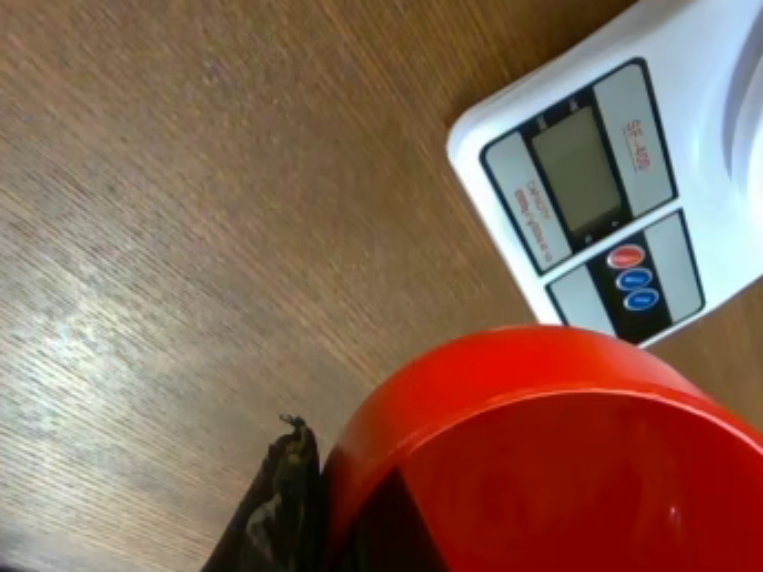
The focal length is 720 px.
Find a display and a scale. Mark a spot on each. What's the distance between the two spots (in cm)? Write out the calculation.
Display: pixel (568, 145), depth ≈ 22.4 cm
Scale: pixel (637, 171), depth ≈ 23.9 cm
Gap in the image plane ≈ 2.9 cm
Depth gap = 23.9 - 22.4 = 1.5 cm
Straight-line distance = sqrt(gap in the image plane^2 + depth gap^2) = sqrt(2.9^2 + 1.5^2) = 3.3 cm
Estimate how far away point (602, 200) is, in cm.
24.4
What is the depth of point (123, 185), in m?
0.20
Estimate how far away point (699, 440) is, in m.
0.09
